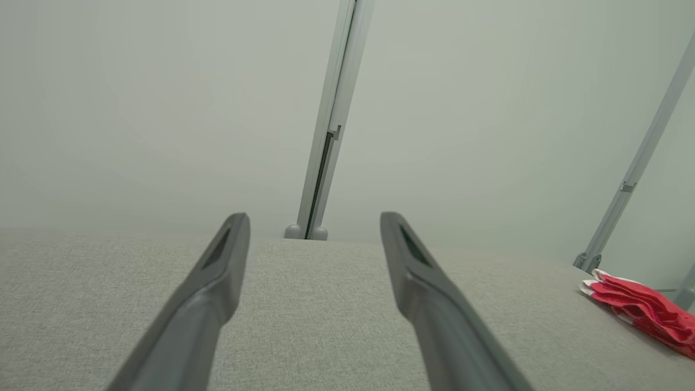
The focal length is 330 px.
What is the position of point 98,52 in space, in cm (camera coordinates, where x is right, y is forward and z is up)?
(-45.0, 55.6, 26.0)

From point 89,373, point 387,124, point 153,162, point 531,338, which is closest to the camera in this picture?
point 89,373

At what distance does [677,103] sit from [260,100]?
121.6cm

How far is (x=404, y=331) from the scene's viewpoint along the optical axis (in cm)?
33.1

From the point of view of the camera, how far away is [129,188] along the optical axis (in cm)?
66.0

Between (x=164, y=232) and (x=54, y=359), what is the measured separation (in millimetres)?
546

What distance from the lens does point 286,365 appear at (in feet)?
0.85

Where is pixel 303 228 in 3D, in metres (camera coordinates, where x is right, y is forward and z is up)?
(-0.112, 0.830, -0.083)

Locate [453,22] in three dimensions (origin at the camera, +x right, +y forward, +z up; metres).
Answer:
(0.233, 0.742, 0.382)

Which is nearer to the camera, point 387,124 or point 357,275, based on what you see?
point 357,275

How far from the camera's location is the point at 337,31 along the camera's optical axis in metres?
0.68

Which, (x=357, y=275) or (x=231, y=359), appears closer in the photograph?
(x=231, y=359)

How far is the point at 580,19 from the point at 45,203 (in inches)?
50.75

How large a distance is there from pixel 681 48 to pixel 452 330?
1.36m

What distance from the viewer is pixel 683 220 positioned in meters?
1.21

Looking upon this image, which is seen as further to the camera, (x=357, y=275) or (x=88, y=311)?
(x=357, y=275)

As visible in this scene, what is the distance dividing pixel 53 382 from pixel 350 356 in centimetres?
21.7

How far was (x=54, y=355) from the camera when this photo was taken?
0.702 feet

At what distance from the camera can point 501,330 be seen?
37.4 cm

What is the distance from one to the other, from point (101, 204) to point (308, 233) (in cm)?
46.6

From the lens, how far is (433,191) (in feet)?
2.94

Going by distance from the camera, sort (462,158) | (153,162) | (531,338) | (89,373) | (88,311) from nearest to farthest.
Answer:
(89,373) → (88,311) → (531,338) → (153,162) → (462,158)

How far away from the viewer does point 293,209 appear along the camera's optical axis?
79.8 centimetres
